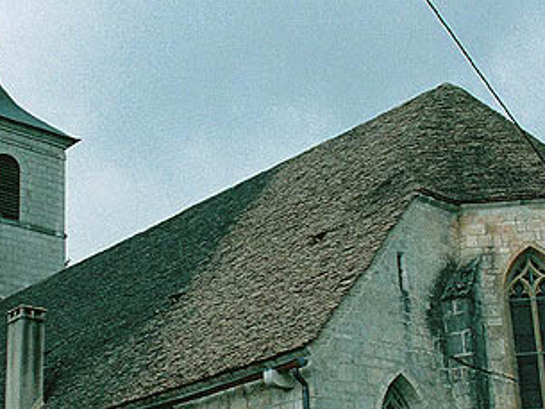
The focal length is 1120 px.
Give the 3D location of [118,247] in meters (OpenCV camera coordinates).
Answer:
(-4.17, 1.16, 30.18)

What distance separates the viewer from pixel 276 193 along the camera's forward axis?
82.2 feet

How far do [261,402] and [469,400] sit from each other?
11.5 ft

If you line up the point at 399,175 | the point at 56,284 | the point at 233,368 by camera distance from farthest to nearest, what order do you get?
the point at 56,284
the point at 399,175
the point at 233,368

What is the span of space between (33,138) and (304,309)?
2149cm

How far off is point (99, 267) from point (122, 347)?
25.0ft

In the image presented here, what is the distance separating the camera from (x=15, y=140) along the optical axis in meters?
36.8

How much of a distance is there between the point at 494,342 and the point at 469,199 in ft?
8.71

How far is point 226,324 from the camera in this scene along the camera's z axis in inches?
777

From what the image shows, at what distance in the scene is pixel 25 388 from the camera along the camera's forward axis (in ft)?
75.2

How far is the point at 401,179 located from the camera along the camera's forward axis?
2071 centimetres

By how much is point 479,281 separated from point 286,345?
4.00 meters

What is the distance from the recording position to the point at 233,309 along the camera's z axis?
20.2 m

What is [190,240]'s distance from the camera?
26123 millimetres

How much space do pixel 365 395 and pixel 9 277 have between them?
20.4m

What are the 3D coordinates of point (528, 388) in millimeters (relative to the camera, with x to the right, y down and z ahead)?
(4127, 2994, 18504)

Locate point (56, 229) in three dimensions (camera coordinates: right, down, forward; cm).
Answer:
(-724, 83, 3713)

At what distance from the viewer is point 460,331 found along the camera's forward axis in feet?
61.7

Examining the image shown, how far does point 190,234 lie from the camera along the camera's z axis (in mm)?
26565

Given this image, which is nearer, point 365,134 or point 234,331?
point 234,331

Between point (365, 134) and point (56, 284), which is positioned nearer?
point (365, 134)

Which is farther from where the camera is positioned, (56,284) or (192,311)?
(56,284)

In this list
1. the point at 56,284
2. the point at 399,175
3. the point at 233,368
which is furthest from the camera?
the point at 56,284
